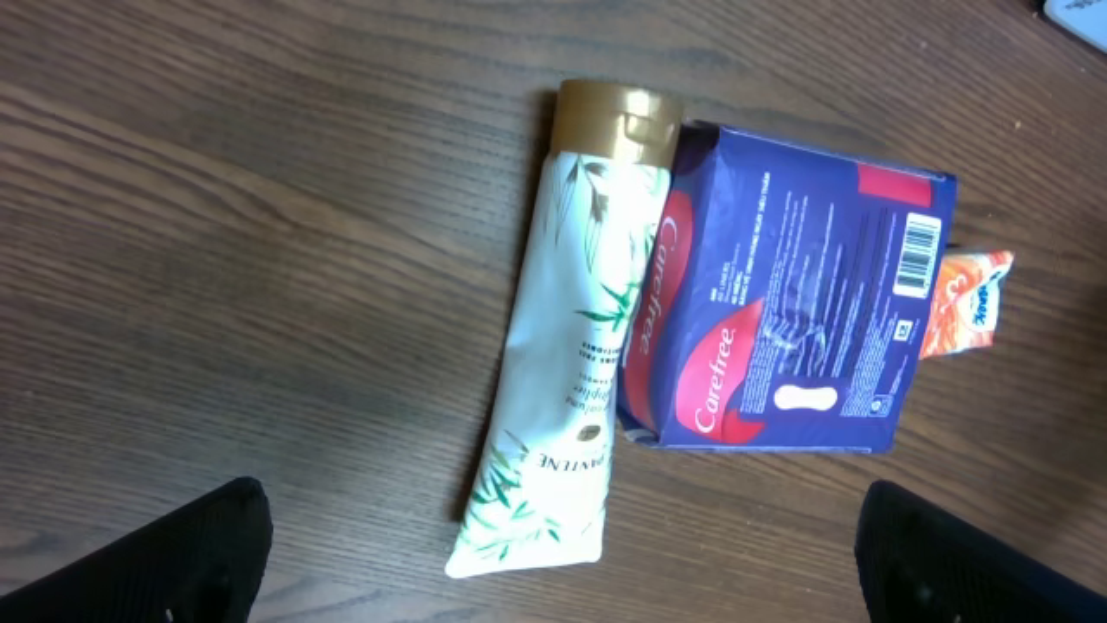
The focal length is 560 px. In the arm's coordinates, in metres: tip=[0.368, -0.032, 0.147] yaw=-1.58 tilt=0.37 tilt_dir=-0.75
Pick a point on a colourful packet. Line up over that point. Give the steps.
Colourful packet: at (974, 270)
Going straight down, the gripper lands at: (464, 326)
Error right in the picture: about 0.239 m
Error up in the picture: about 0.023 m
Picture right, in the arm's axes = (cos(yaw), sin(yaw)) = (cos(-1.58), sin(-1.58)) = (-0.009, -1.000)
Picture up, in the arm's axes = (-sin(yaw), cos(yaw)) = (1.000, -0.009)
Move = error right * picture right + error up * picture up = 0.239 * (-0.009, -1.000) + 0.023 * (1.000, -0.009) = (0.021, -0.239) m
Target = tip + move = (0.368, -0.032) + (0.021, -0.239) = (0.389, -0.271) m
Length of the move = sqrt(0.021^2 + (-0.239)^2) = 0.240 m
Already lined up (within 0.02 m)? 0.240 >= 0.02, so no
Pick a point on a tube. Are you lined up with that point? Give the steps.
Tube: at (531, 525)
Going straight down, the gripper lands at: (464, 326)
Error right in the picture: about 0.024 m
Error up in the picture: about -0.080 m
Picture right, in the arm's axes = (cos(yaw), sin(yaw)) = (cos(-1.58), sin(-1.58)) = (-0.009, -1.000)
Picture up, in the arm's axes = (-sin(yaw), cos(yaw)) = (1.000, -0.009)
Move = error right * picture right + error up * picture up = 0.024 * (-0.009, -1.000) + (-0.080) * (1.000, -0.009) = (-0.080, -0.023) m
Target = tip + move = (0.368, -0.032) + (-0.080, -0.023) = (0.288, -0.055) m
Length of the move = sqrt((-0.080)^2 + (-0.023)^2) = 0.083 m
Lined up (within 0.02 m)? 0.083 >= 0.02, so no
